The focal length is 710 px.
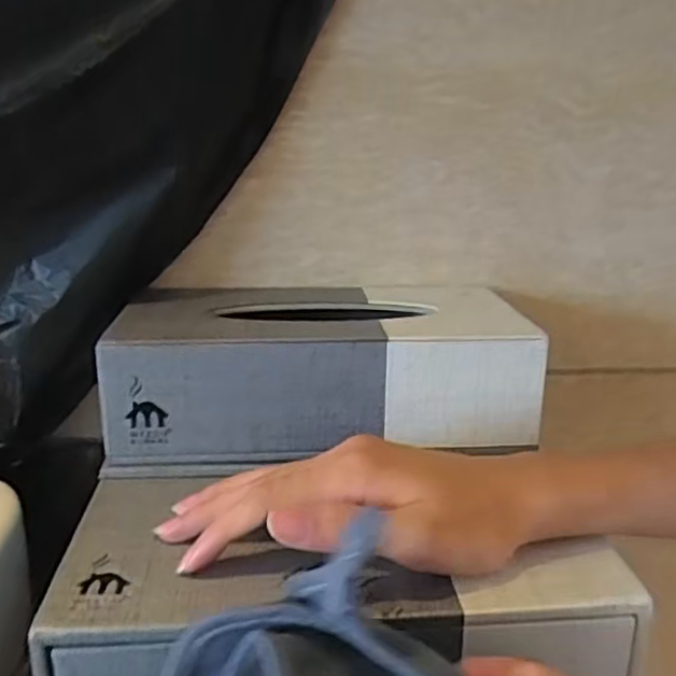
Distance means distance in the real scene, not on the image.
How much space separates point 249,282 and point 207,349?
0.122 metres

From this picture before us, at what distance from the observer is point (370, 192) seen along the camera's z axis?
470 millimetres

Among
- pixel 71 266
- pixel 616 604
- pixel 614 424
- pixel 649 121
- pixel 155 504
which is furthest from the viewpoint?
pixel 614 424

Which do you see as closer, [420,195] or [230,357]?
[230,357]

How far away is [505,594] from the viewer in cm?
29.5

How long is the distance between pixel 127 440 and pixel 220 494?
0.074 metres

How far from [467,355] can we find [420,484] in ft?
0.350

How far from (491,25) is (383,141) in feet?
0.309

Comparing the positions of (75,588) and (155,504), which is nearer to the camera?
(75,588)

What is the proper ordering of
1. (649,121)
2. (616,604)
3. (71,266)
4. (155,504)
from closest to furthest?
(616,604), (155,504), (71,266), (649,121)

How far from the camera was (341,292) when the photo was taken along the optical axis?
487 mm

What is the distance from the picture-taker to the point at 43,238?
413mm

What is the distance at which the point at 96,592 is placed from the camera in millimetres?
292

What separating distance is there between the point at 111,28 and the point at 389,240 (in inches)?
8.37

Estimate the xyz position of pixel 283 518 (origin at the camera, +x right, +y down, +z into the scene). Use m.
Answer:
(-0.021, 0.070, 0.273)

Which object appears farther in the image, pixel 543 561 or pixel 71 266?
pixel 71 266

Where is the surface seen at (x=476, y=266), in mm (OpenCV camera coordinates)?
(96, -50, 489)

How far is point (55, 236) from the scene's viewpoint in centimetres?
41.5

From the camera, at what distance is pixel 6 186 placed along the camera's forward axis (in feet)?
1.269

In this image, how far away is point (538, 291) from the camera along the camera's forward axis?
0.499 meters

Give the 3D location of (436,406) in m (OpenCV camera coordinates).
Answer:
(0.055, 0.038, 0.392)

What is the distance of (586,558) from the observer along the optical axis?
12.46 inches

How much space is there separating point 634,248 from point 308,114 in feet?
0.805
